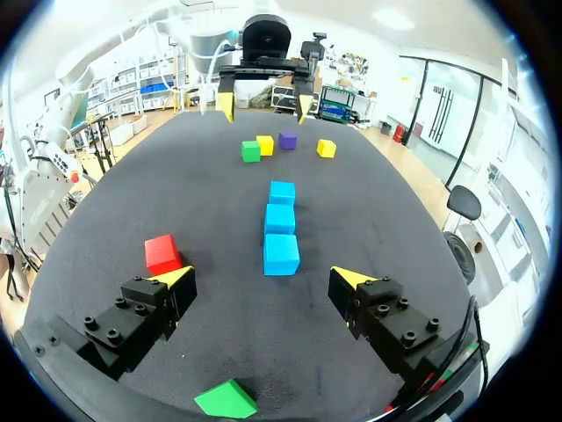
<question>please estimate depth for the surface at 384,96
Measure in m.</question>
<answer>3.490 meters.</answer>
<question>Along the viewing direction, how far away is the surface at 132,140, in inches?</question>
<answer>87.3 inches.</answer>
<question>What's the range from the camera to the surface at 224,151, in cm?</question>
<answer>35.8 centimeters.</answer>
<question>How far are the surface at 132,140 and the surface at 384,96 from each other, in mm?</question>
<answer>5568 millimeters.</answer>
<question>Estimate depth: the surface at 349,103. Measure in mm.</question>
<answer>3485 millimeters.</answer>
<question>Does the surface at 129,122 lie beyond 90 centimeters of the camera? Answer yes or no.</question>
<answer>Yes.</answer>
